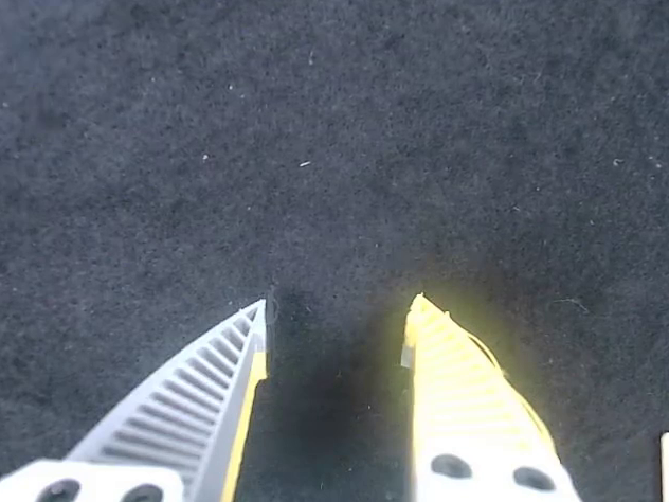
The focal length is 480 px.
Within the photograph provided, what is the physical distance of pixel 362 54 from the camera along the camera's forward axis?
0.420 feet

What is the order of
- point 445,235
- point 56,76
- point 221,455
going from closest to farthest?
point 221,455
point 56,76
point 445,235

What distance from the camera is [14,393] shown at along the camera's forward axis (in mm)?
132

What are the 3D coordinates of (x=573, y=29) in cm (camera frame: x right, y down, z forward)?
(6.7, -6.2, 13.6)

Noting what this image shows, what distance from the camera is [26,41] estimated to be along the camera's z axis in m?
0.116

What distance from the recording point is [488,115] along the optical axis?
0.137 metres

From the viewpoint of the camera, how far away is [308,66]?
0.414 feet

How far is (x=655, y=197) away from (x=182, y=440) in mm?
151

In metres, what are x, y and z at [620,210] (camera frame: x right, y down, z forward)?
(0.087, -0.012, 0.149)

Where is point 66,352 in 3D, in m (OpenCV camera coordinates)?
(-0.074, 0.028, 0.132)

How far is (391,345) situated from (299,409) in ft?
0.111

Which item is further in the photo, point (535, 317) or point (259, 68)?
point (535, 317)

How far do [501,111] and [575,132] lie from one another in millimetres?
24

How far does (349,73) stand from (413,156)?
28 mm

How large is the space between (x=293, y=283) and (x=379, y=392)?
0.144ft

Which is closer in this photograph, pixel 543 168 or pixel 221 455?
pixel 221 455

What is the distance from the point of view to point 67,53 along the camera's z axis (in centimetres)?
11.8

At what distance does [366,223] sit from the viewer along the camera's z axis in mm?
137

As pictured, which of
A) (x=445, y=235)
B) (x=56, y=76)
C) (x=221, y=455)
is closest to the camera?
(x=221, y=455)

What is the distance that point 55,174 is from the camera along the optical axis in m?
0.123

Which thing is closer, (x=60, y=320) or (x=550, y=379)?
(x=60, y=320)

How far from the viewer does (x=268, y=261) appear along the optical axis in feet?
0.443

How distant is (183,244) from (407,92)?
0.074 metres
